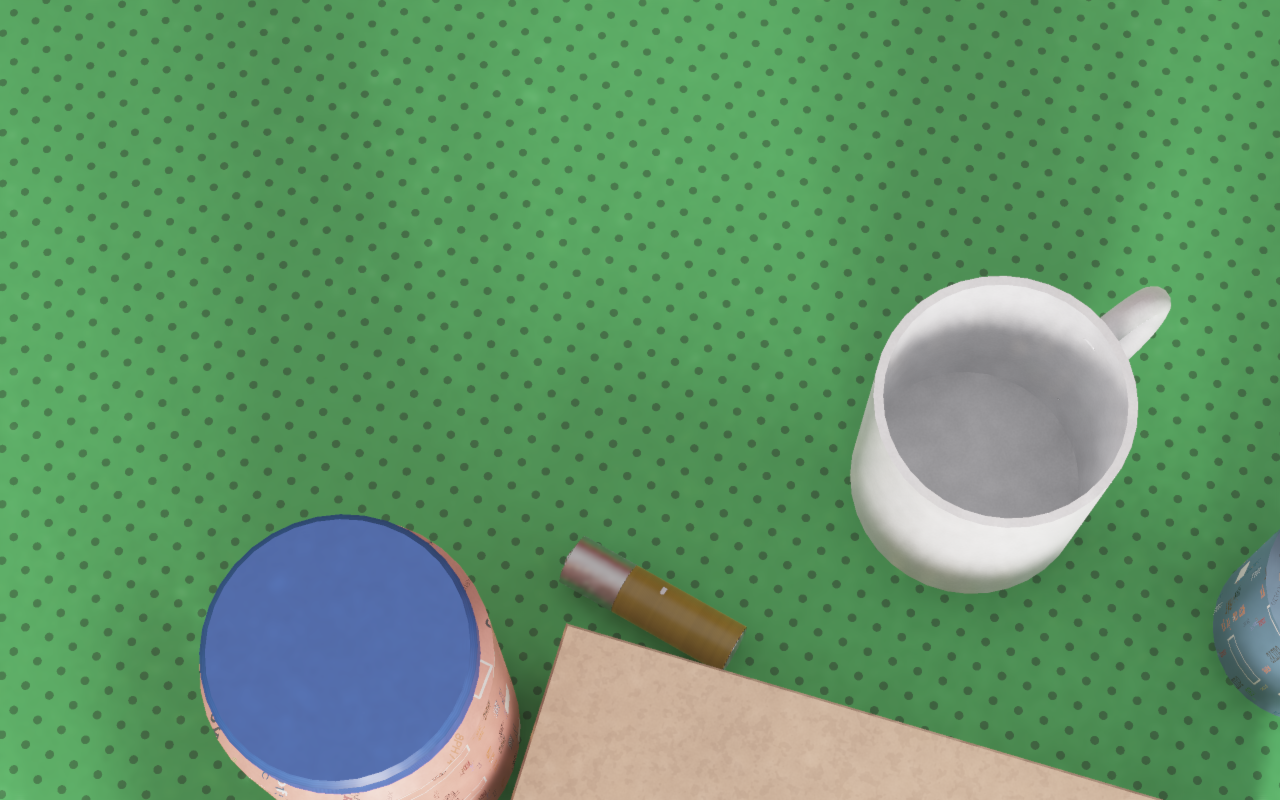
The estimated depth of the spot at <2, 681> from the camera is 793 mm.
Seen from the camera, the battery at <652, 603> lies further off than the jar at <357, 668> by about 140 mm.
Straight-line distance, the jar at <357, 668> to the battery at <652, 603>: 163 mm.
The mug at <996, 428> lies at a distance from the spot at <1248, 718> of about 132 mm.
